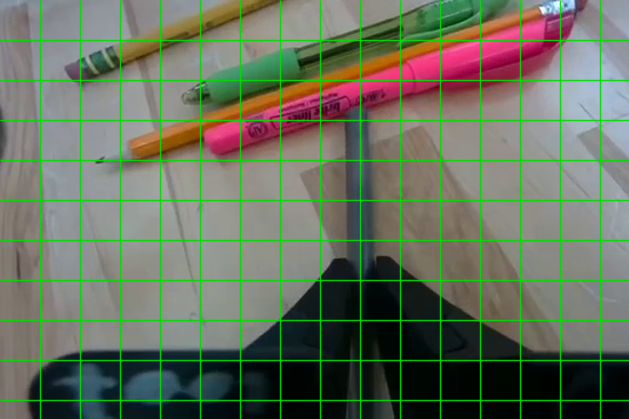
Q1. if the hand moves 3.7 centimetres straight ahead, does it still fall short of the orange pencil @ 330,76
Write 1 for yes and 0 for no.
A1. 0

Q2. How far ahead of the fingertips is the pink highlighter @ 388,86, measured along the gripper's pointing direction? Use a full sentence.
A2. To be level with the pink highlighter @ 388,86, the gripper must still advance 1.2 centimetres.

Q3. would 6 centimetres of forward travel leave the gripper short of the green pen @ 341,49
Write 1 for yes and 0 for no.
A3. 0

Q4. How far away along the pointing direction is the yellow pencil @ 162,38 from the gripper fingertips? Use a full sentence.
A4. The approach-axis offset between the TCP and the yellow pencil @ 162,38 is 3.8 centimetres.

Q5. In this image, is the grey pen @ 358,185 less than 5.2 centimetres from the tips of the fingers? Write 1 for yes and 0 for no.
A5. 1

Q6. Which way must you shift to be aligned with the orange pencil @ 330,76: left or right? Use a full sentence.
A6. Compared with the jaws, the orange pencil @ 330,76 is off to the left.

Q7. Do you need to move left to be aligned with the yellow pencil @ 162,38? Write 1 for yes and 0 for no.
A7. 1

